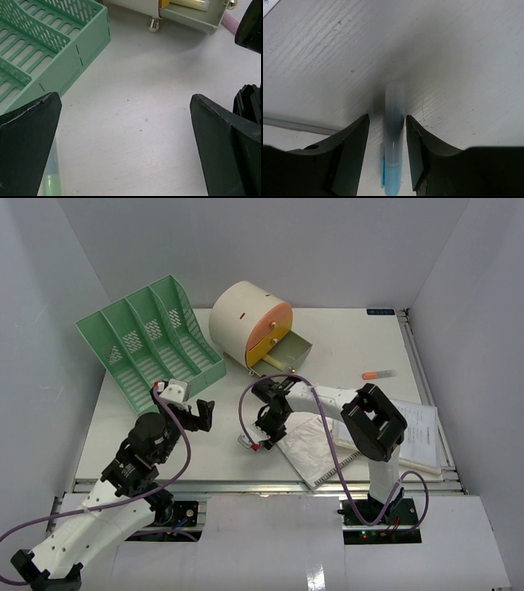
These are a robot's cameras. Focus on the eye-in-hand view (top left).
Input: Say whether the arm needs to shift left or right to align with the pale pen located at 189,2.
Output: To grasp the pale pen located at 189,2, the jaws have to slide right.
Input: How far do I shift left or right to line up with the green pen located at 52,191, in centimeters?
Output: For the fingers to line up with the green pen located at 52,191, the hand should shift 10.3 centimeters to the left.
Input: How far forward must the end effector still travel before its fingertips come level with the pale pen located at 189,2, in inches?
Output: The fingertips would come level with the pale pen located at 189,2 after a forward move of 12.4 inches.
